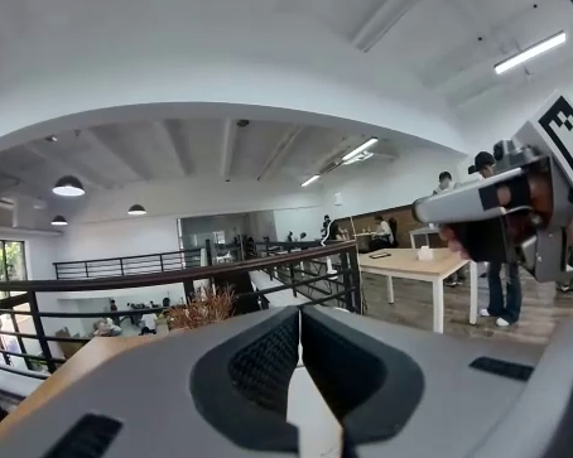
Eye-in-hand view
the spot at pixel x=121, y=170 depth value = 4.5 metres.
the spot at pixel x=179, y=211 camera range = 6.0 metres.
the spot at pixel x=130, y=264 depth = 5.5 metres.
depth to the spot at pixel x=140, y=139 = 3.5 metres.
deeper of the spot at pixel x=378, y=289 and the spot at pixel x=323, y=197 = The spot at pixel x=323, y=197.
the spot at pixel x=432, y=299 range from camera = 2.1 metres.
